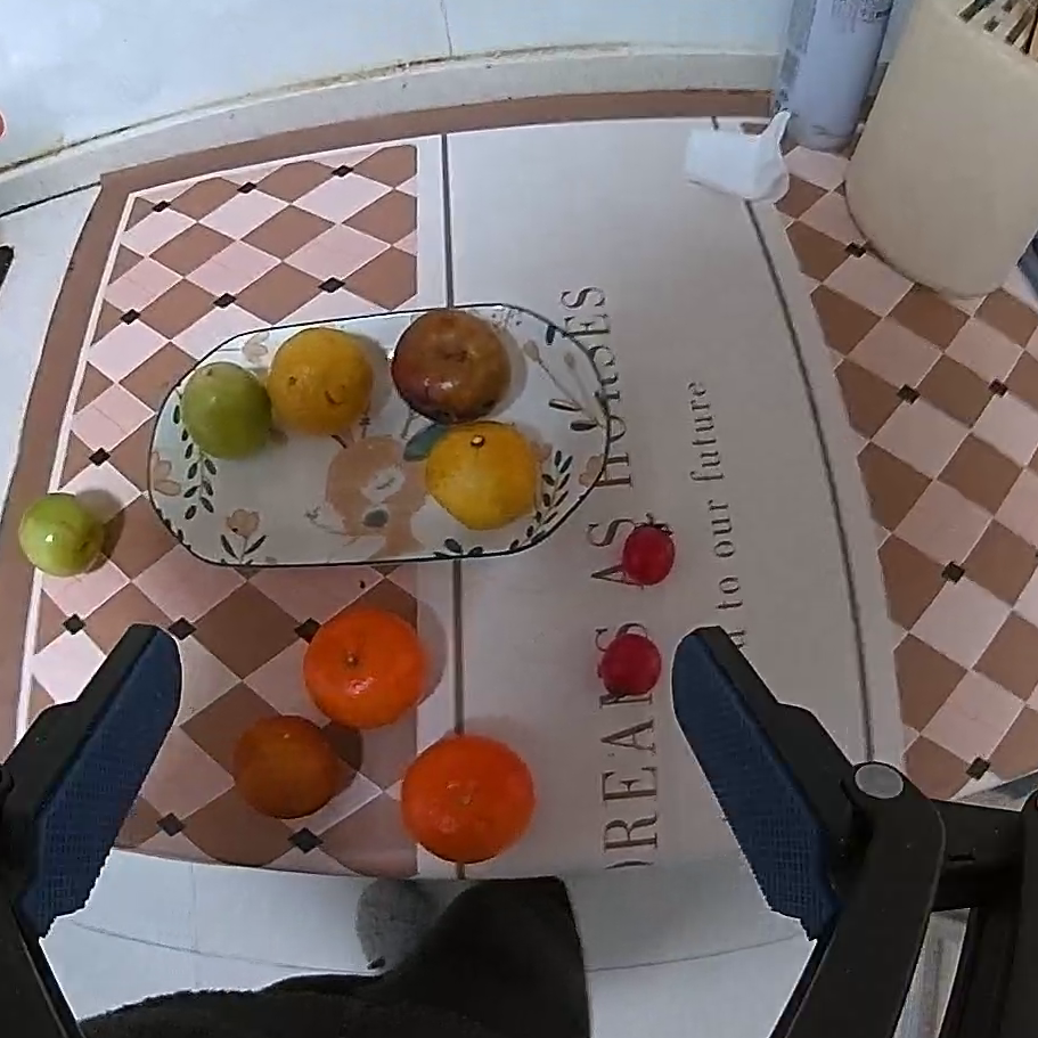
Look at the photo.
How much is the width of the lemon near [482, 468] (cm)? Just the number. 5.6
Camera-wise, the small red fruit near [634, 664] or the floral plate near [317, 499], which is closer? small red fruit
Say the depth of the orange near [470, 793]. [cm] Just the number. 29.4
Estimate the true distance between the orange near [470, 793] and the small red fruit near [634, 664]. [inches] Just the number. 4.1
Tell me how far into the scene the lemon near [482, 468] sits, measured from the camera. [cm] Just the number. 34.4
